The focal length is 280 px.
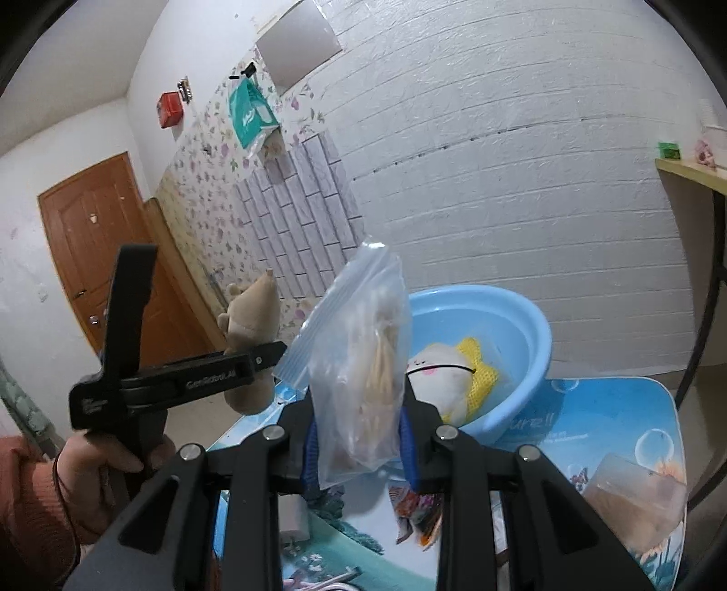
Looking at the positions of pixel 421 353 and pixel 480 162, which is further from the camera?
pixel 480 162

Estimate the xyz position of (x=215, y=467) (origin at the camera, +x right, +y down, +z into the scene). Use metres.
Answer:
(-0.044, 0.049, 0.066)

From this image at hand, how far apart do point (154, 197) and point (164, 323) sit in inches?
38.82

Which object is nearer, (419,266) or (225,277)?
(419,266)

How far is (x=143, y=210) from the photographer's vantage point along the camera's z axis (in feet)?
5.165

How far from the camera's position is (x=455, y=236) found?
72.4 cm

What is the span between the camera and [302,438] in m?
0.082

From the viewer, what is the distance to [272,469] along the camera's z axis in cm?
6.8

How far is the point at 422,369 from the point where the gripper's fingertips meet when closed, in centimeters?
11.5

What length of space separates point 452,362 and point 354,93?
77.5 cm

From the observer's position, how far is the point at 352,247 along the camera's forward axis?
940 millimetres

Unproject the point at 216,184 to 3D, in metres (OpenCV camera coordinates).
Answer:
(-0.704, -0.599, 1.132)

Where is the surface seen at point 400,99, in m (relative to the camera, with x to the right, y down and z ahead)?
(0.104, -0.549, 0.581)

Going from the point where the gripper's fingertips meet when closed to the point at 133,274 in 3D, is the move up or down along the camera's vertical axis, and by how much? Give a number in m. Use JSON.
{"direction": "up", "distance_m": 0.055}

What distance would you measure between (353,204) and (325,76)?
44.1 centimetres

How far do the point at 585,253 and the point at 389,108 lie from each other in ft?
2.106

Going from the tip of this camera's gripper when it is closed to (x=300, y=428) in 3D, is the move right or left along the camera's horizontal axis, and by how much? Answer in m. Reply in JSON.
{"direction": "left", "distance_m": 0.021}

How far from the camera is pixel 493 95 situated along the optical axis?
1.509ft

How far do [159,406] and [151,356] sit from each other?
85.95 inches

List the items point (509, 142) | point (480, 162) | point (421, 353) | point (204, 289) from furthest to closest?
point (204, 289), point (480, 162), point (509, 142), point (421, 353)

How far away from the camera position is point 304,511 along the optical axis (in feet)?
0.692

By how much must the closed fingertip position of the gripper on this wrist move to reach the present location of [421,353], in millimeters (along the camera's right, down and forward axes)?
(56, 7, 125)

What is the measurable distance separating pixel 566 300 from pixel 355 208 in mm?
697

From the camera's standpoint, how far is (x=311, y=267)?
109.2cm

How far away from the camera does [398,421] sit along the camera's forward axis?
0.104 m

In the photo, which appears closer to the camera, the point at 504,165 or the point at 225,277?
the point at 504,165

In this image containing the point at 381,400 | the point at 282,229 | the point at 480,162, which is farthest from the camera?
the point at 282,229
